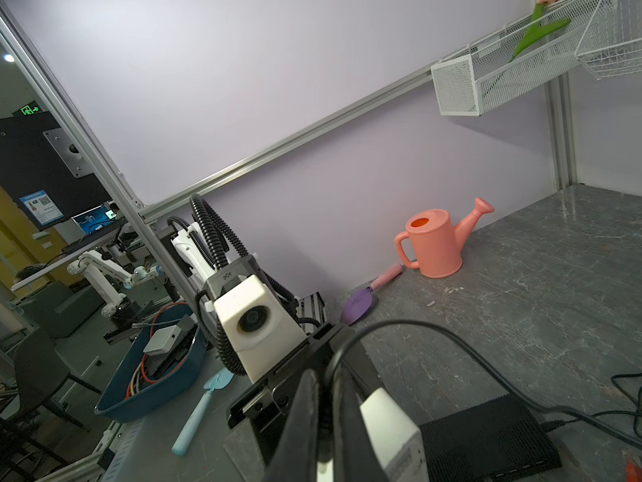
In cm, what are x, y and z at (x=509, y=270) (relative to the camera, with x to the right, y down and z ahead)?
(37.7, 5.4, 54.0)

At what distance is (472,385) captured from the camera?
39.8 cm

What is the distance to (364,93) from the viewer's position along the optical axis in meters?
0.607

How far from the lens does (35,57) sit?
21.04 inches

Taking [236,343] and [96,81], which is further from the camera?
[96,81]

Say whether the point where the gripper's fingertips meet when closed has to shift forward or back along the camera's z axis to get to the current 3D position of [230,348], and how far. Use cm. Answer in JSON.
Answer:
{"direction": "forward", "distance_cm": 11.9}

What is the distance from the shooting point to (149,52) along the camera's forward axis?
0.552 m

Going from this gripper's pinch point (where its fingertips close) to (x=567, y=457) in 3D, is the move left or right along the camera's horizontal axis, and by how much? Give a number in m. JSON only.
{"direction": "right", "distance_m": 0.266}

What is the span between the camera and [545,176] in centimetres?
71.1

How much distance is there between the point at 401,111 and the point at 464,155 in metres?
0.198

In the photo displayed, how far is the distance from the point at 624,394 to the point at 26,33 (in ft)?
3.623

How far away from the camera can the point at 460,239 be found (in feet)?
1.952

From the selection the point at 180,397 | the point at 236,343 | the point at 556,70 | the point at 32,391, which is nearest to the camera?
the point at 236,343

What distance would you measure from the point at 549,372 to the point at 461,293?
0.636 ft

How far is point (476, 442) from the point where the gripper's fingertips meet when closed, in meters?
0.337

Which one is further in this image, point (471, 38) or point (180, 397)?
point (180, 397)

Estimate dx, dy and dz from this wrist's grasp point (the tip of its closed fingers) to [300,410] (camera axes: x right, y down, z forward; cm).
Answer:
(-0.5, -0.4, -2.1)

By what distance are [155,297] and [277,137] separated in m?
0.998

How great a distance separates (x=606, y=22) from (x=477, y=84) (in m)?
0.211

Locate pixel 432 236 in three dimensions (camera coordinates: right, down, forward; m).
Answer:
(0.237, -0.009, 0.573)

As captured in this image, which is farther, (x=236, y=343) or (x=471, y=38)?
(x=471, y=38)

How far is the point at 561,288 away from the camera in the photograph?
458 mm

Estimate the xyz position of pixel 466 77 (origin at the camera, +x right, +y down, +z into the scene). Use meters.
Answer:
(0.266, -0.280, 0.482)

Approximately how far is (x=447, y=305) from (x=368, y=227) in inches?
10.59

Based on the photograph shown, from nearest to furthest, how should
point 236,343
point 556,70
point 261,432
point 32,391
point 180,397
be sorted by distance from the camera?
point 236,343
point 261,432
point 556,70
point 180,397
point 32,391

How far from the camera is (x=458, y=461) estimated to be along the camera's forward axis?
12.40 inches

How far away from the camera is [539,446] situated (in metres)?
0.293
